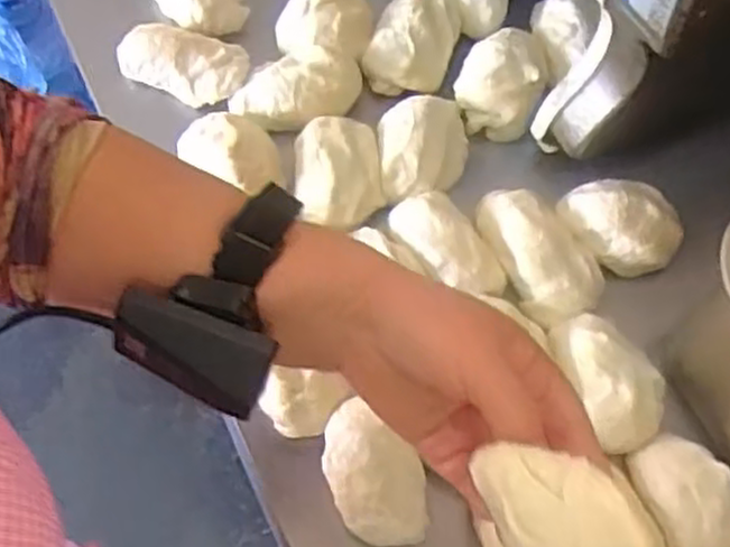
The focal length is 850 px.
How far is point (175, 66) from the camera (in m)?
0.64
